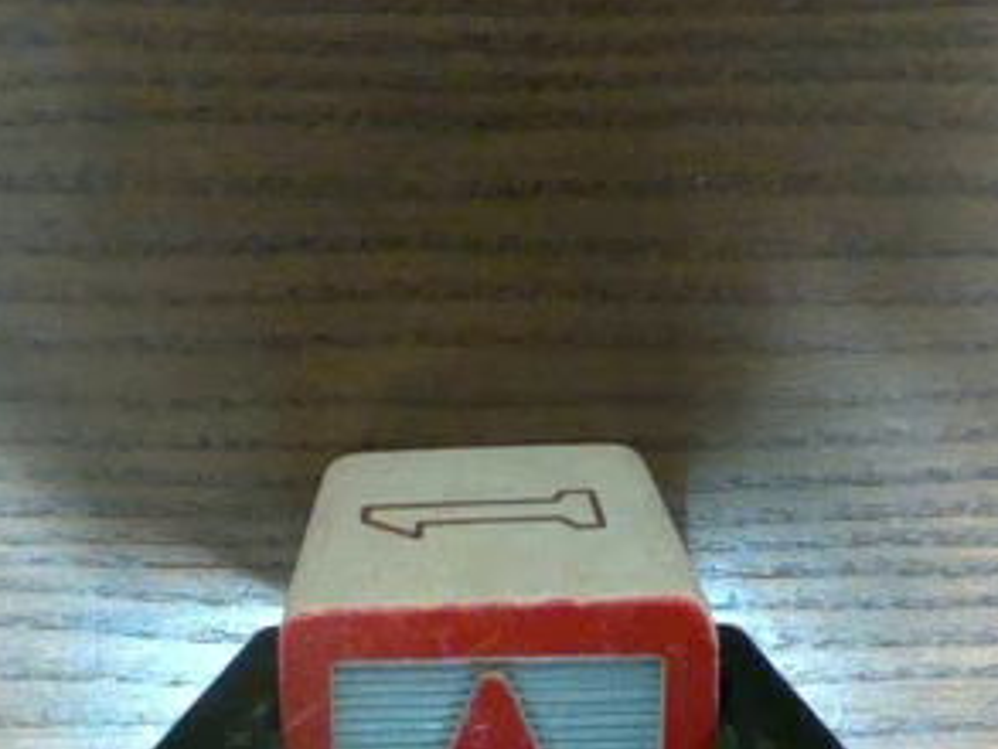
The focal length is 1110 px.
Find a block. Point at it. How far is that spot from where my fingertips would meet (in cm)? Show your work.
Where the fingertips would meet: at (467, 695), depth ≈ 9.5 cm
Block: at (495, 631), depth ≈ 7.4 cm
Forward = object depth − fingertip depth = 7.4 − 9.5 = -2.1 cm
Right of the fingertips ≈ 0.2 cm
Down from the fingertips ≈ -1.2 cm
Distance = √(forward² + right² + down²) = √((-2.1)² + 0.2² + (-1.2)²) = 2.4 cm
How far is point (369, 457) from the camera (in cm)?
10.2
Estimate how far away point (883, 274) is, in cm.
9.9
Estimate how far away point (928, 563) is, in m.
0.11
